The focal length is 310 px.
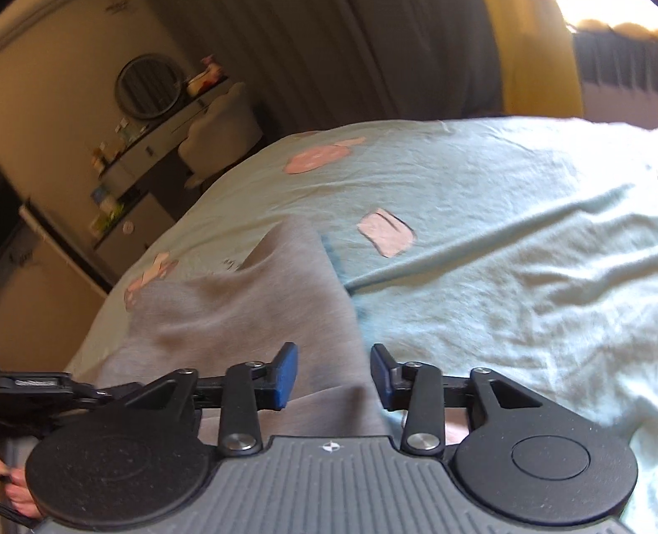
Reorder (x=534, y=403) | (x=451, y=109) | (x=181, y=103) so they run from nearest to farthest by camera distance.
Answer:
(x=534, y=403), (x=451, y=109), (x=181, y=103)

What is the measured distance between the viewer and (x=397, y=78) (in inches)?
42.23

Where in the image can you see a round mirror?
(147, 88)

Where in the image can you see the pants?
(244, 312)

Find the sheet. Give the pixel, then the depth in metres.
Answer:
[495, 245], 0.221 metres

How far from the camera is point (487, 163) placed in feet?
0.99

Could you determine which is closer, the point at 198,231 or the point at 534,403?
the point at 534,403

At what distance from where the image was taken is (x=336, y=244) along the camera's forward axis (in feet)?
1.06

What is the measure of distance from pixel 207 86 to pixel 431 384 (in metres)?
2.14

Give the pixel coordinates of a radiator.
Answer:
(616, 78)

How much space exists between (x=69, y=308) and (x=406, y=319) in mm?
2105

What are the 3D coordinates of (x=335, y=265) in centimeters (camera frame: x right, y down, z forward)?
(0.6, -0.1, 29.9)

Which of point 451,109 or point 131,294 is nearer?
point 131,294

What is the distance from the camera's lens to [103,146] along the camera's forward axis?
137.9cm

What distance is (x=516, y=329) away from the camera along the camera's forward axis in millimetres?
169

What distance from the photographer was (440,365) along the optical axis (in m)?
0.18

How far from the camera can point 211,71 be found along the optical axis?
160.7 cm

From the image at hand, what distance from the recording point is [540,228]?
8.19 inches

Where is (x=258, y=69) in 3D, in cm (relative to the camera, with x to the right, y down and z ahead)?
(-38.8, -108.8, 144.2)

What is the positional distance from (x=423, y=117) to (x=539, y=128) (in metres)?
0.96

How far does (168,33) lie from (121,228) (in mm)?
1454
